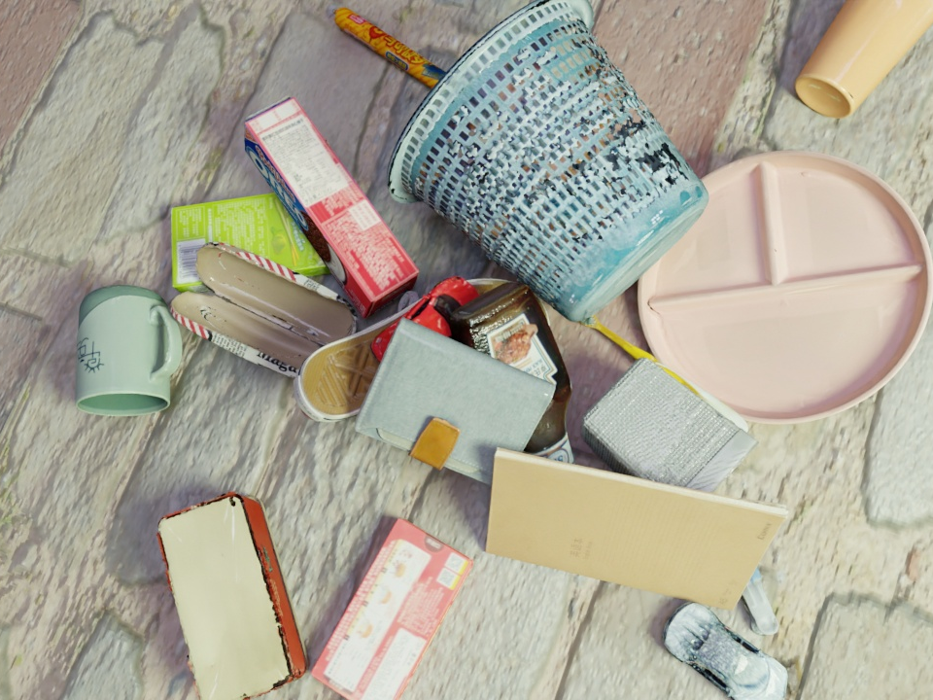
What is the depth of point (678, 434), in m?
0.694
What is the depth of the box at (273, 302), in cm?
80.9
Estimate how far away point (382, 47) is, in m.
0.887
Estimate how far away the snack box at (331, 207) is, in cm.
82.0
